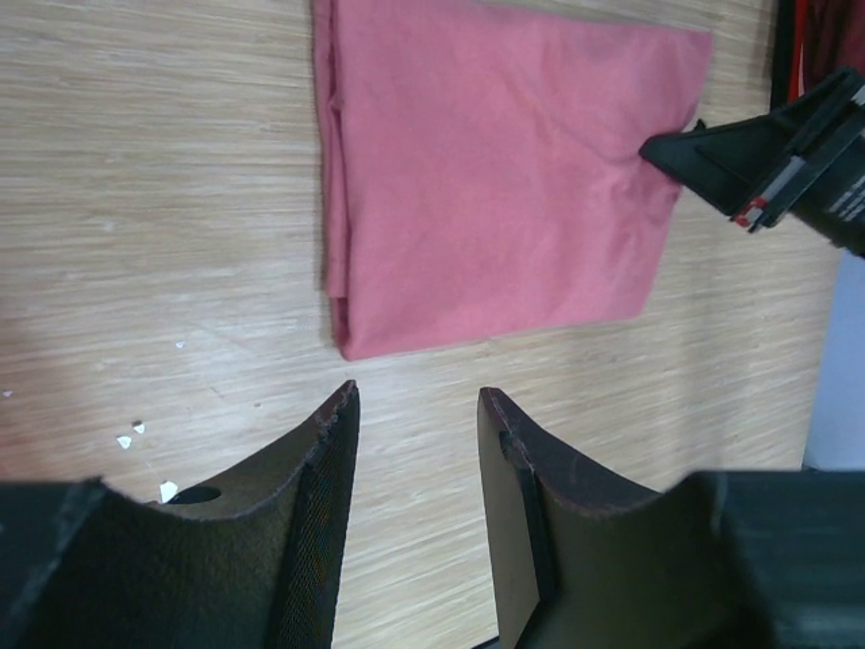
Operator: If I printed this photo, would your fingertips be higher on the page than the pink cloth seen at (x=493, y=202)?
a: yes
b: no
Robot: b
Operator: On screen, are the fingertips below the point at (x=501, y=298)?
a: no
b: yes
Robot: b
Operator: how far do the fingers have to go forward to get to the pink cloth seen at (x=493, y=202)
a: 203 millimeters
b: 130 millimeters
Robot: a
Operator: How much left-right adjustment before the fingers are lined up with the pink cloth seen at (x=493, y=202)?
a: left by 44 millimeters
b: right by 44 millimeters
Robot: b
